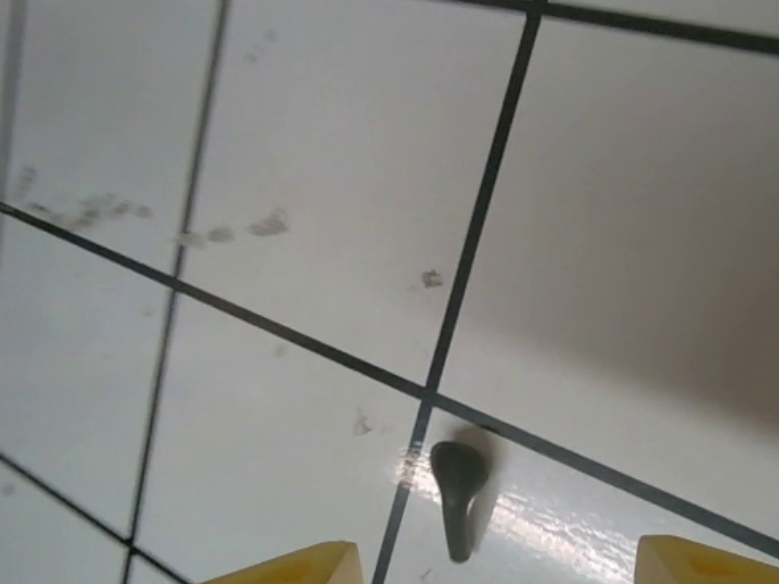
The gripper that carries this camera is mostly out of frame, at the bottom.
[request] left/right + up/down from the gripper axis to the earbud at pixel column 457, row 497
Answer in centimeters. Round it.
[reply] Left 1 cm, then down 4 cm.
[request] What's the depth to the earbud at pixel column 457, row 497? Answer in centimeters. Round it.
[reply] 16 cm.
